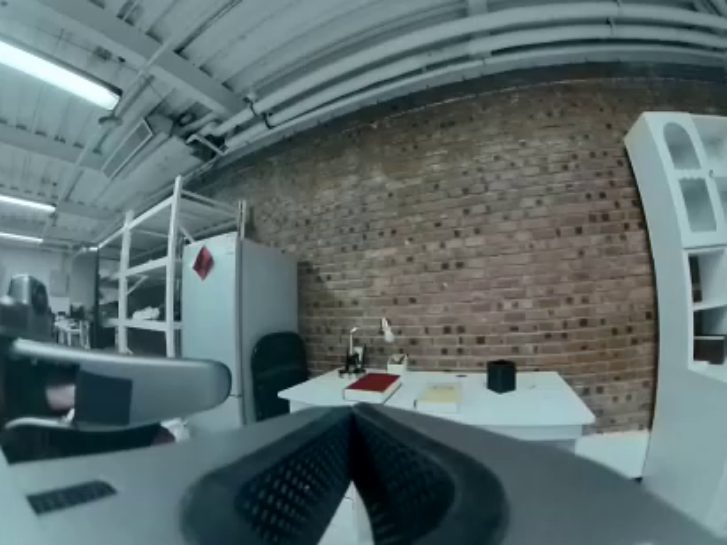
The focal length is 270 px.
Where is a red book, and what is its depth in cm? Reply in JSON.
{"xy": [374, 388], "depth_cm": 101.7}
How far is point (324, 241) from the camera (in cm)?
177.6
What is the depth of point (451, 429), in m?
0.082
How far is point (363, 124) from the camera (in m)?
1.734
